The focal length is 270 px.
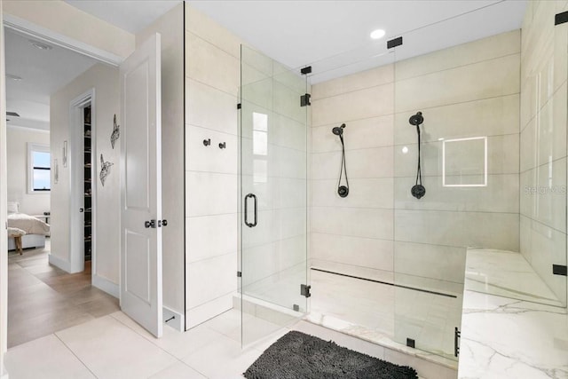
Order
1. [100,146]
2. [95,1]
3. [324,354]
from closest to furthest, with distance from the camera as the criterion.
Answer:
1. [324,354]
2. [95,1]
3. [100,146]

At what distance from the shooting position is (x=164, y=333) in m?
2.14

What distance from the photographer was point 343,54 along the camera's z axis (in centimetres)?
252

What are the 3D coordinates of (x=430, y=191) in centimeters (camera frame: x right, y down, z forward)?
(108, 1, 200)

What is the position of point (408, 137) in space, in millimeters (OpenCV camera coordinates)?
(953, -400, 2072)

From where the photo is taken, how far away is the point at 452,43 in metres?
2.18

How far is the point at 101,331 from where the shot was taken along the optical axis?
2154 millimetres

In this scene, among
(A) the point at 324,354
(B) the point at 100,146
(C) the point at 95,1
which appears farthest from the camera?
(B) the point at 100,146

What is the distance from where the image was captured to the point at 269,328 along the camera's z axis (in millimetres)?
2125

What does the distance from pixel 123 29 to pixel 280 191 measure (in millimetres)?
2148

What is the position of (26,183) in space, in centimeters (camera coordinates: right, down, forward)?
(-624, -15, 657)

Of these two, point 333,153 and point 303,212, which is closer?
point 303,212

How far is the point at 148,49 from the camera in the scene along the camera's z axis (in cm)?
216

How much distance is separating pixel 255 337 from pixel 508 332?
1557mm

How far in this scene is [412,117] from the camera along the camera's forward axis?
2078 millimetres

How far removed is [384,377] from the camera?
1.59 metres

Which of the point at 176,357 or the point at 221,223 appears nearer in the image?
the point at 176,357

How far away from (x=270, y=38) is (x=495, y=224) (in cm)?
257

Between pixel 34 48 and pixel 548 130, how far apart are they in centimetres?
460

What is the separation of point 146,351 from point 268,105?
206cm

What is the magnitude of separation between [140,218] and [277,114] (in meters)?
1.44

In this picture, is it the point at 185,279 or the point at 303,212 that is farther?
the point at 303,212

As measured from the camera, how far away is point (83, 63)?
10.7 ft
